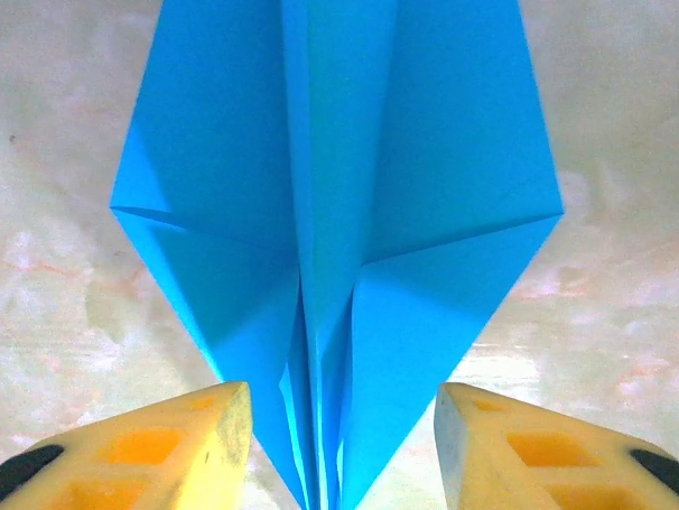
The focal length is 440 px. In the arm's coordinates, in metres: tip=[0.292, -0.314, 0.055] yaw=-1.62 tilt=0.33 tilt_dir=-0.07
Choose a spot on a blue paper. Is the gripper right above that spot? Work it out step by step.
Blue paper: pixel (335, 193)
Where the gripper would land: (342, 343)
Error right in the picture ~ -0.002 m
Error up in the picture ~ 0.039 m
Picture right, in the arm's axes = (cos(yaw), sin(yaw)) = (cos(-1.62), sin(-1.62)) = (-0.049, -0.999)
Picture up, in the arm's axes = (-sin(yaw), cos(yaw)) = (0.999, -0.049)
Move = error right * picture right + error up * picture up = -0.002 * (-0.049, -0.999) + 0.039 * (0.999, -0.049) = (0.039, 0.000) m
New position = tip + move = (0.292, -0.314) + (0.039, 0.000) = (0.331, -0.314) m
Distance to move = sqrt(0.039**2 + 0.000**2) = 0.039 m
Lined up (within 0.02 m)? 0.039 >= 0.02, so no
